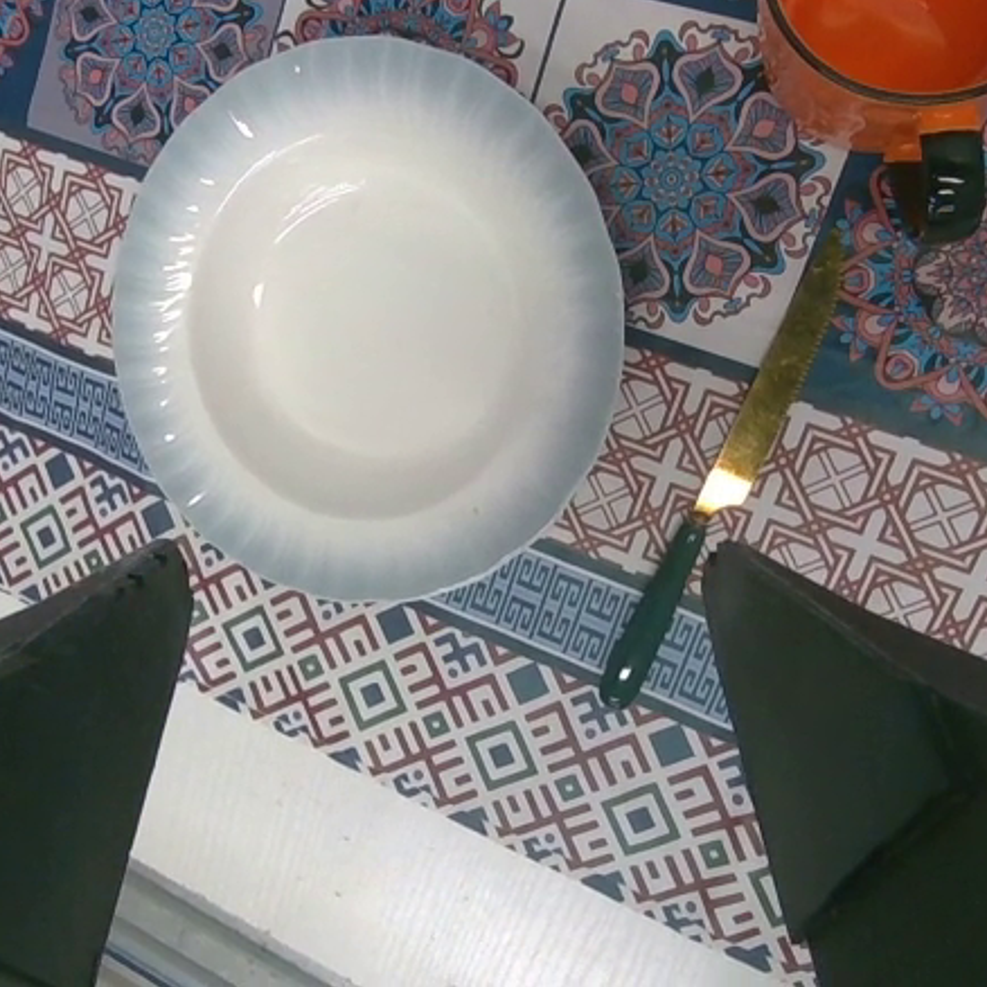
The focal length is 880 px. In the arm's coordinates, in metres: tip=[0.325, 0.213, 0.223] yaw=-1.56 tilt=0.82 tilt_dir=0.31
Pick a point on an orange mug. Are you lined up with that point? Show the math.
Orange mug: pixel (907, 19)
Where the gripper would land if it went straight down: (597, 458)
Error right in the picture ≈ 0.097 m
Error up in the picture ≈ 0.148 m
Picture right, in the arm's axes = (cos(yaw), sin(yaw)) = (cos(-1.56), sin(-1.56)) = (0.011, -1.000)
Picture up, in the arm's axes = (-sin(yaw), cos(yaw)) = (1.000, 0.011)
Move = error right * picture right + error up * picture up = 0.097 * (0.011, -1.000) + 0.148 * (1.000, 0.011) = (0.149, -0.095) m
New position = tip + move = (0.325, 0.213) + (0.149, -0.095) = (0.474, 0.118) m
Length of the move = sqrt(0.149^2 + (-0.095)^2) = 0.177 m
Lined up (within 0.02 m)? 0.177 >= 0.02, so no
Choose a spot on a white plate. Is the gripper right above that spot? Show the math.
White plate: pixel (370, 300)
Where the gripper would land if it went straight down: (597, 458)
Error right in the picture ≈ -0.097 m
Error up in the picture ≈ 0.058 m
Picture right, in the arm's axes = (cos(yaw), sin(yaw)) = (cos(-1.56), sin(-1.56)) = (0.011, -1.000)
Picture up, in the arm's axes = (-sin(yaw), cos(yaw)) = (1.000, 0.011)
Move = error right * picture right + error up * picture up = -0.097 * (0.011, -1.000) + 0.058 * (1.000, 0.011) = (0.057, 0.098) m
New position = tip + move = (0.325, 0.213) + (0.057, 0.098) = (0.382, 0.311) m
Length of the move = sqrt(0.057^2 + 0.098^2) = 0.113 m
Lined up (within 0.02 m)? 0.113 >= 0.02, so no
